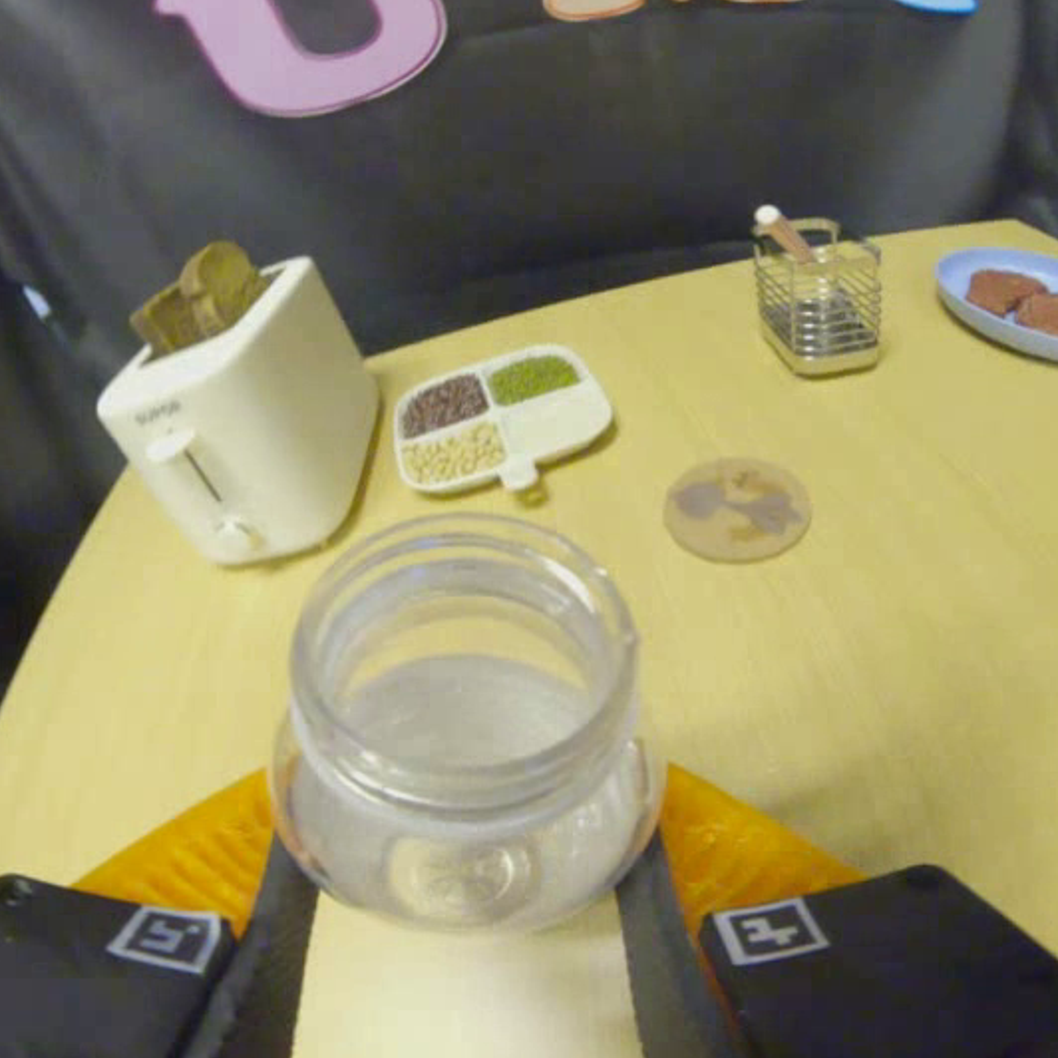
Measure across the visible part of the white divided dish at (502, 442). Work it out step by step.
Physical size ≈ 15.9 cm
Opposite edges: (395, 458), (604, 393)
Size in the image = √((604 - 395)² + (458 - 393)²) = 219 px
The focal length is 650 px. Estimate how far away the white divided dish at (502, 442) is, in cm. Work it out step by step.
Depth = focal length × physical size / size in the image = 650 × 15.9 / 219 = 47.2 cm
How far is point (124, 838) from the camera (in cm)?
28.6
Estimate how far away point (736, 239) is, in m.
0.682
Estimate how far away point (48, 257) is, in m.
0.597
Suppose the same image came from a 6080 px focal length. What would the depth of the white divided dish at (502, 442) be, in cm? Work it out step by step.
Depth = focal length × physical size / size in the image = 6080 × 15.9 / 219 = 441.4 cm
